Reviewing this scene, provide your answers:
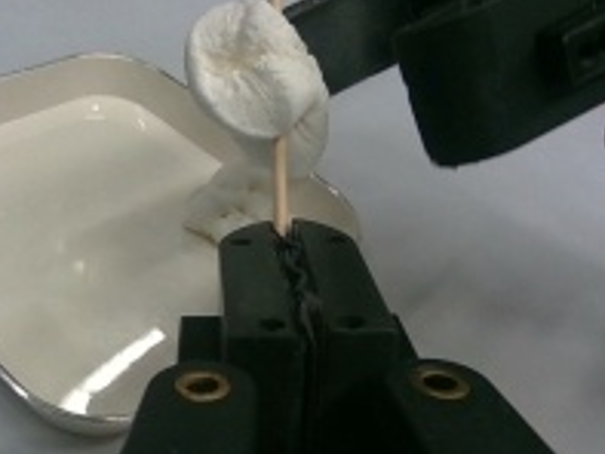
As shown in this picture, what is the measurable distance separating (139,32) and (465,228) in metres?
0.20

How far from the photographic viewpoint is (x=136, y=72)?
29.3cm

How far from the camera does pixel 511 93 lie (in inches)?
3.92

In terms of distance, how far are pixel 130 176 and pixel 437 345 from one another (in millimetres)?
134

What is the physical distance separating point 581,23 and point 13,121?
0.737 feet

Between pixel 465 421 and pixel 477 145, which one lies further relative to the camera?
pixel 477 145

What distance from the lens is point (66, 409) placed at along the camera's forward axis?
16.3 centimetres

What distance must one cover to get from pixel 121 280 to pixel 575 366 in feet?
0.58

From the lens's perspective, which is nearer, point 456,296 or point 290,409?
point 290,409

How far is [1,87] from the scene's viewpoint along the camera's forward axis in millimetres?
251

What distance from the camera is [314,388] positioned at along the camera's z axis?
8.0 centimetres

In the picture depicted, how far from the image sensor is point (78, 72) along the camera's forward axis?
280 mm

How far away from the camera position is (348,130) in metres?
0.35

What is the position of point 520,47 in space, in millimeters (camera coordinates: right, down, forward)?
(30, -25, 99)

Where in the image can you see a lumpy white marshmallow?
[253, 69]

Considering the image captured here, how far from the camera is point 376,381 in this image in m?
0.08

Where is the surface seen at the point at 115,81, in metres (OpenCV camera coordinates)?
(-0.084, -0.065, 0.293)

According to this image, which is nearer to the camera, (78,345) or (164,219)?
(78,345)
